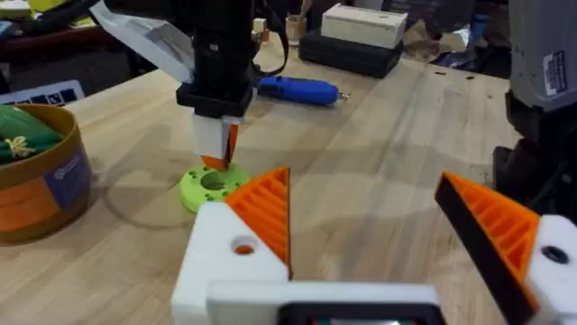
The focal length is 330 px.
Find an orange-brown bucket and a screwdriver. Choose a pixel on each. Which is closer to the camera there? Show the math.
Orange-brown bucket: pixel (45, 181), depth ≈ 32.0 cm
Screwdriver: pixel (295, 89), depth ≈ 62.5 cm
Comparison: 32.0 < 62.5
Closer to the camera: orange-brown bucket
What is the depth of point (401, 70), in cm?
83.5
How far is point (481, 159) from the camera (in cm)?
52.3
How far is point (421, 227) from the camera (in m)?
0.40
